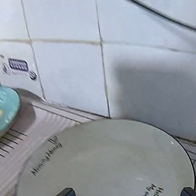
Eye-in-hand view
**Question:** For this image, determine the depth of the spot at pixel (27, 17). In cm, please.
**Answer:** That's 40.9 cm.

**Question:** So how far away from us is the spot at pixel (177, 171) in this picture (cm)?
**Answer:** Around 25.5 cm.

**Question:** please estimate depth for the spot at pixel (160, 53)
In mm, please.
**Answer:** About 312 mm from the camera.

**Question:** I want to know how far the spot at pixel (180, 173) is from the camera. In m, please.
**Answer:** The depth is 0.250 m.

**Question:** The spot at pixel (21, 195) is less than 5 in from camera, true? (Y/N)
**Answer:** N

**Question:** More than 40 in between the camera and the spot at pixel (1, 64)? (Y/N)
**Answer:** N

